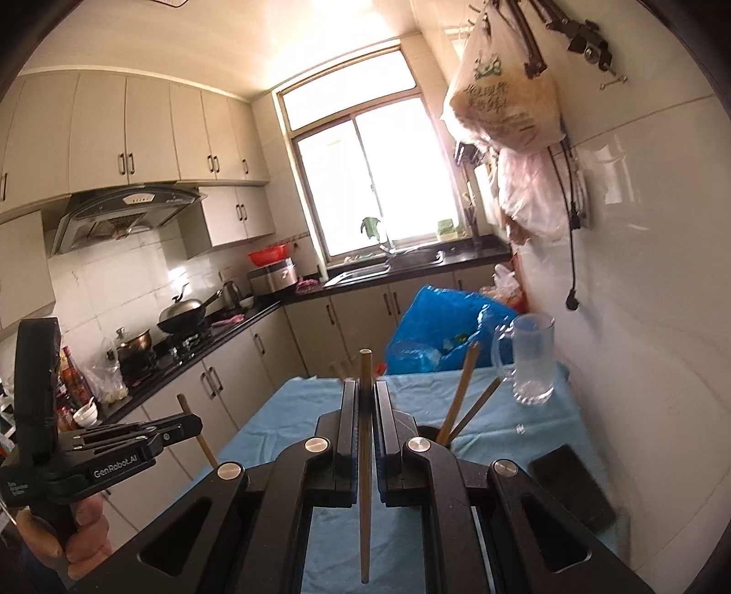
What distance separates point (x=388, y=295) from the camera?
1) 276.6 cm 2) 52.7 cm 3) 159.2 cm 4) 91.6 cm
3) 159.2 cm
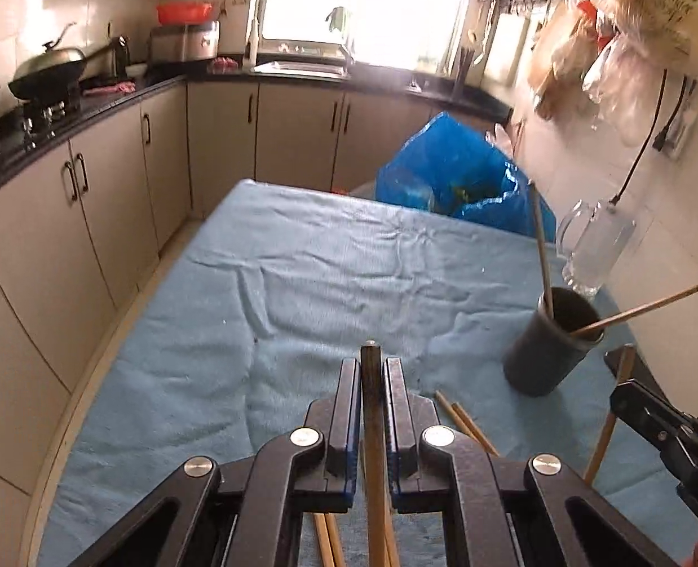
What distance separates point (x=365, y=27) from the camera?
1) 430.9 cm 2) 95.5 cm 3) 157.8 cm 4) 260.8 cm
3) 157.8 cm
